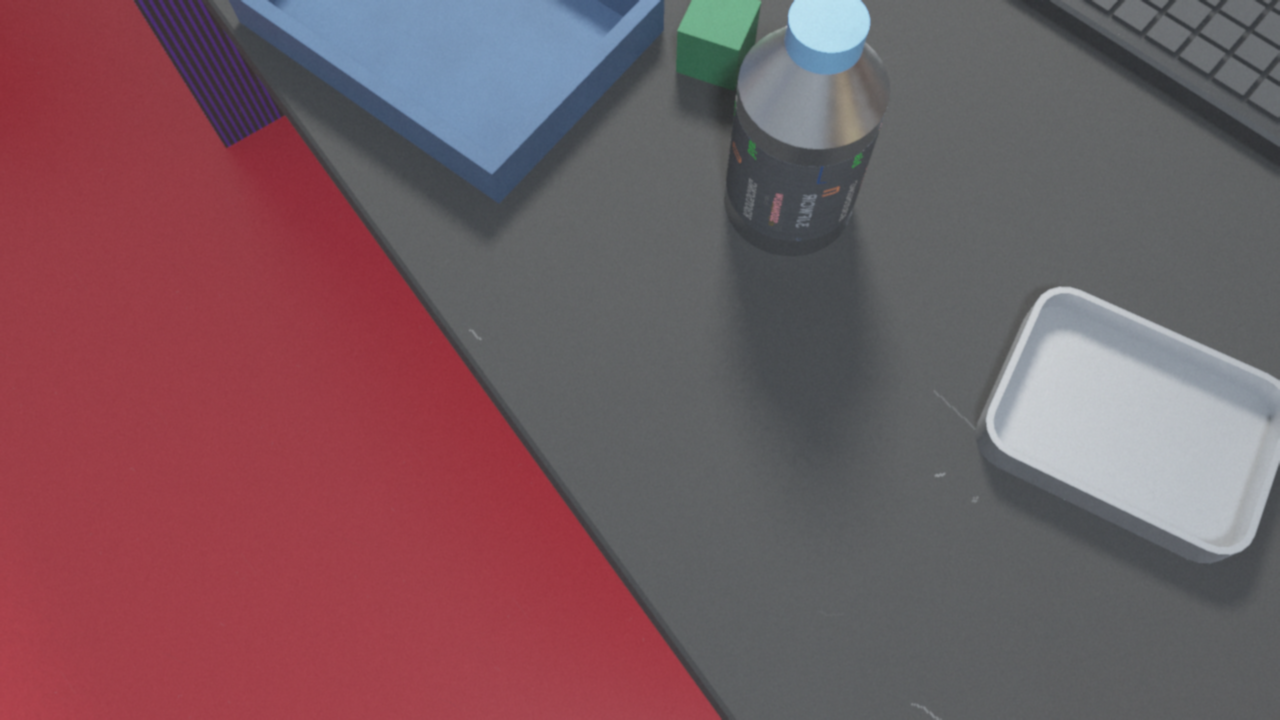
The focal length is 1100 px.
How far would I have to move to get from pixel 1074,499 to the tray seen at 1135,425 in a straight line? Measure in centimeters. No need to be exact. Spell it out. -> five centimetres
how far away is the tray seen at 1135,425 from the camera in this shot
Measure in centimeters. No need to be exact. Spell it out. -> forty-eight centimetres
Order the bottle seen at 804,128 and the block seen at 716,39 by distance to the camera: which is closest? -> the bottle
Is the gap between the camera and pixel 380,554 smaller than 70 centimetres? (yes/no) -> no
